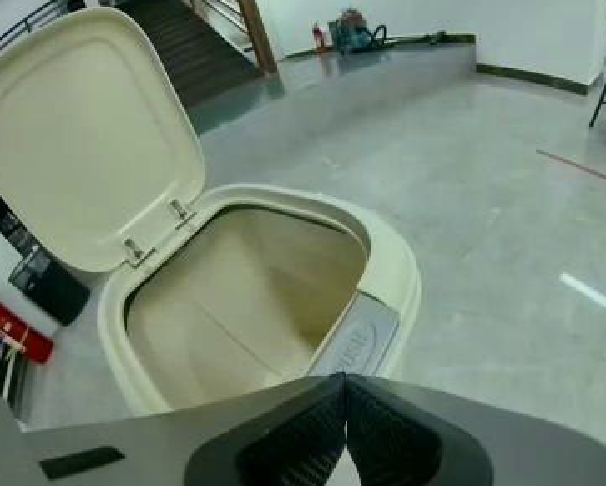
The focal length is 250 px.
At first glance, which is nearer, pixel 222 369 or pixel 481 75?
pixel 222 369

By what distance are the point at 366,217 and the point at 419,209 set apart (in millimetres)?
630

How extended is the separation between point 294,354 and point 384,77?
166.7 centimetres

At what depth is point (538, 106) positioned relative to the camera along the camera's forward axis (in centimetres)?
103.7

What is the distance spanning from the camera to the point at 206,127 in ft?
4.03

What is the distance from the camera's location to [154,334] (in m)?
0.27

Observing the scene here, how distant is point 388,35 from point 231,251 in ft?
10.64

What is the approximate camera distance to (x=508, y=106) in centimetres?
110.9

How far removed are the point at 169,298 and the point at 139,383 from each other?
0.16 m

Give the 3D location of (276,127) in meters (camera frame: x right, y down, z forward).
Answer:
(-0.149, -0.595, 1.267)

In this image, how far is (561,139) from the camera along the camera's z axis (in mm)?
748

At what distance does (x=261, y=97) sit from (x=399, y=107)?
860 mm

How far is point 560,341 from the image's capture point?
0.32 meters

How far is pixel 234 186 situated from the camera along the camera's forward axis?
0.939 ft

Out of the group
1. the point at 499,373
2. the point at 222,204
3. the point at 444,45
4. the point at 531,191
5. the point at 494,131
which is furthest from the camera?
the point at 444,45

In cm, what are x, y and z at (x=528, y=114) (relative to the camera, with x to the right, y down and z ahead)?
(121.3, -75.2, 98.2)

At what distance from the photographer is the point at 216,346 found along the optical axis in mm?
362

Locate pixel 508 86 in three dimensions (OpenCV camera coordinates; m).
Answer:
(1.522, -1.264, 1.383)

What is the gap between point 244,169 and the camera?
129.2cm

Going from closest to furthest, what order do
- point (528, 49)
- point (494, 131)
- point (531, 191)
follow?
point (531, 191)
point (494, 131)
point (528, 49)

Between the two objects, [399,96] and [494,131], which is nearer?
[494,131]

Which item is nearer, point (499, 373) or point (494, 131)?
point (499, 373)

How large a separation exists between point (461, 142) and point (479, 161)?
0.18 m
